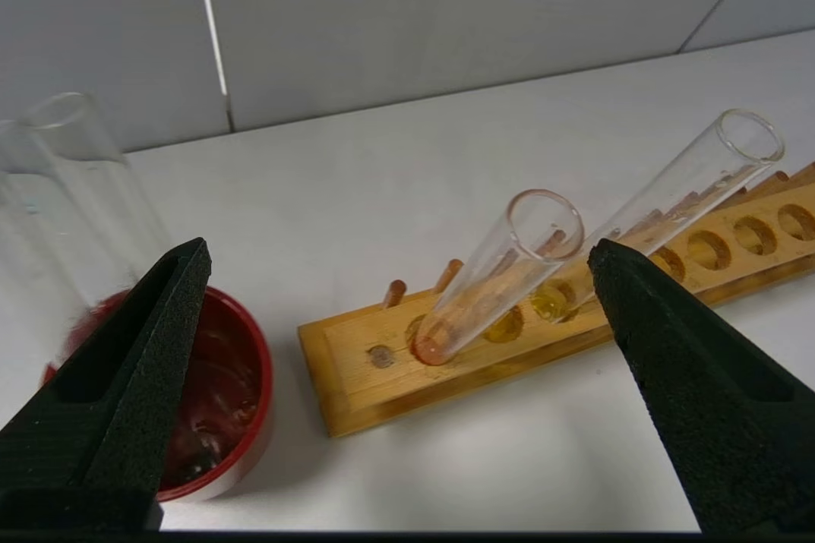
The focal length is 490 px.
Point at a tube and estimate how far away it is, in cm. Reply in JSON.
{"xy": [737, 146], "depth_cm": 13.0}
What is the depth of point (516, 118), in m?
0.374
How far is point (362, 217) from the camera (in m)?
0.322
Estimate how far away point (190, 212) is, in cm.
31.2
